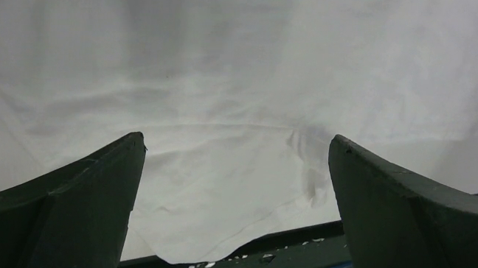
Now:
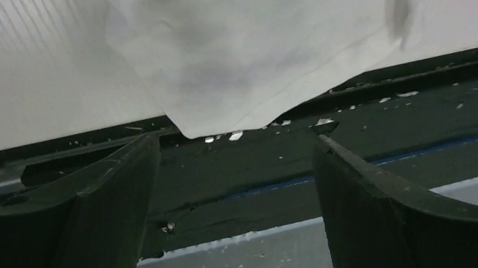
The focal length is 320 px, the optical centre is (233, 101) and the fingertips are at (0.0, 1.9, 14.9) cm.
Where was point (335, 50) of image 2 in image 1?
[273, 207]
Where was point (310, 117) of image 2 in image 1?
[259, 253]
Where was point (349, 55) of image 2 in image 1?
[282, 210]
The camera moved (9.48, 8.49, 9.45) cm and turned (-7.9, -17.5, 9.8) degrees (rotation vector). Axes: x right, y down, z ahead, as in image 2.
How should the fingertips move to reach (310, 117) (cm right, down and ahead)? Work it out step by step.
In image 1: (259, 253)
Lens distortion: small
Without the rotation = (259, 253) rotated by (7.9, 17.5, -9.8) degrees = (382, 197)
Parallax in y = 197 − 117 = 80 px
Pixels from centre = 197 − 101 = 96 px
Depth = (focal length × move down − pixels from centre × move ahead) ÷ parallax = (320 × 8.49 − 96 × 9.45) ÷ 80 = (2716.8 − 907.2) ÷ 80 = 1809.6 ÷ 80 = 22.6 cm
Right of the camera = (x − centre x) × depth ÷ focal length = (310 − 233) × 22.6 ÷ 320 = 5.4 cm
Down from the camera = (y − centre y) × depth ÷ focal length = (117 − 101) × 22.6 ÷ 320 = 1.1 cm
Offset = (right, down, depth) − fingertips = (5.4, 1.1, 22.6) − (0.0, 1.9, 14.9) = (5.4, -0.8, 7.7) cm
Between the fingers? no
